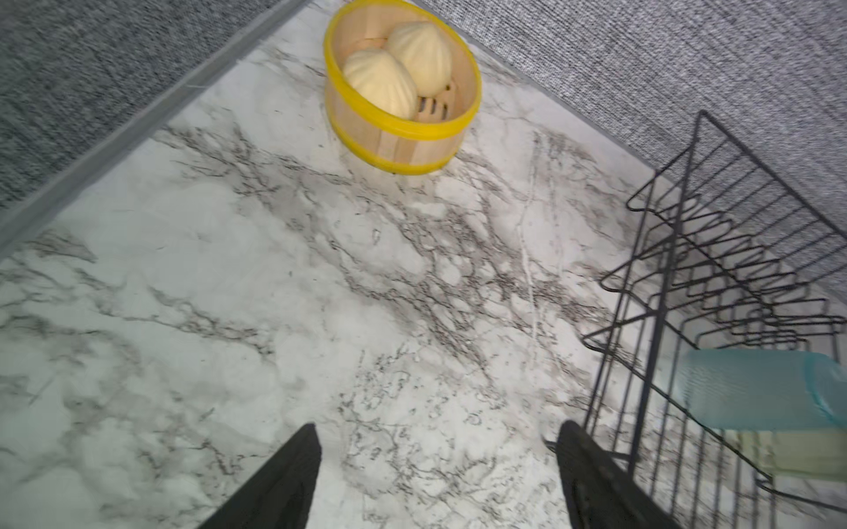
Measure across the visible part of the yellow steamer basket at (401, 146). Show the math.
True span: about 15.9 cm
Edges: (325, 87), (481, 87)
Span in the image = 481 - 325 = 156 px
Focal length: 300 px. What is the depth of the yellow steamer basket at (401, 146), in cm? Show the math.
Depth = focal length * true span / span in the image = 300 * 15.9 / 156 = 30.6 cm
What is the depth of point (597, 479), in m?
0.070
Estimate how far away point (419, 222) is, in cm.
31.6
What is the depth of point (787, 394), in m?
0.251
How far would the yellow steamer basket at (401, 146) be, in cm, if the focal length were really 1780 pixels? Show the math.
Depth = focal length * true span / span in the image = 1780 * 15.9 / 156 = 181.4 cm
